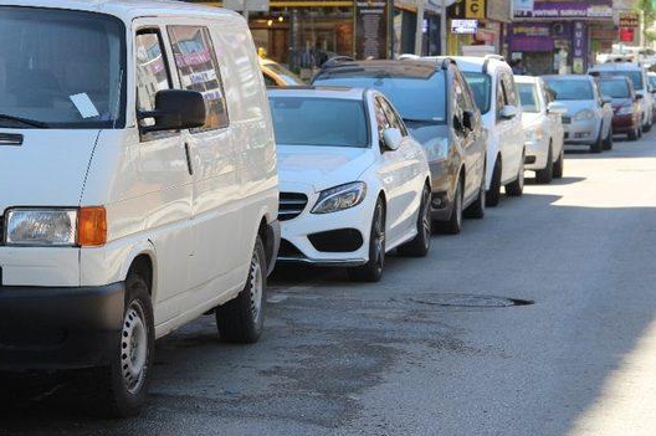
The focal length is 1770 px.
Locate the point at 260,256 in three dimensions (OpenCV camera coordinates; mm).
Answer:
(-405, 231, 10613)

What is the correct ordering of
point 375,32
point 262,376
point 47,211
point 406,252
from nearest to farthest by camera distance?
point 47,211
point 262,376
point 406,252
point 375,32

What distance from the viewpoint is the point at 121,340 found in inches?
305

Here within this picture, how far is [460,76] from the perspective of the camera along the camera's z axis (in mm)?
18920

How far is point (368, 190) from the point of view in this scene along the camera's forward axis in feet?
44.7

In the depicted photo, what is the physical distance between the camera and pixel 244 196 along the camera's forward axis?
9844mm

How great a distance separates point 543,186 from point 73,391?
1799 cm

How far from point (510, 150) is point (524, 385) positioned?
44.8 feet

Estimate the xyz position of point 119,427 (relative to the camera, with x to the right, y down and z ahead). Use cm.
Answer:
(-93, 94, 792)

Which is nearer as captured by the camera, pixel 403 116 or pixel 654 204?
pixel 403 116

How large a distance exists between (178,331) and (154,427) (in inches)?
124

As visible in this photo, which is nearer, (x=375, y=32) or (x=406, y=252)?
(x=406, y=252)

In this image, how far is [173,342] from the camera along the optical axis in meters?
10.6

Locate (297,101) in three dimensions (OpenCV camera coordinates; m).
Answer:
(-0.26, -0.99, 14.98)

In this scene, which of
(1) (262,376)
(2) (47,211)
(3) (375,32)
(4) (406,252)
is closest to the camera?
(2) (47,211)

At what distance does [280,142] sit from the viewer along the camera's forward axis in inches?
570

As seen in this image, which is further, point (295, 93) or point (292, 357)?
point (295, 93)

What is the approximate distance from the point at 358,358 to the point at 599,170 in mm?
20888

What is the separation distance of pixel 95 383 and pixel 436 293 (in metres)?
5.65

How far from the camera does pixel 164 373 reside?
374 inches

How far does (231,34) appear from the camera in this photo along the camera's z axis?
10.2 m

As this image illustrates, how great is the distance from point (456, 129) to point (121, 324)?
35.0 feet

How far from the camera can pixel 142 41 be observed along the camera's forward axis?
27.8 feet
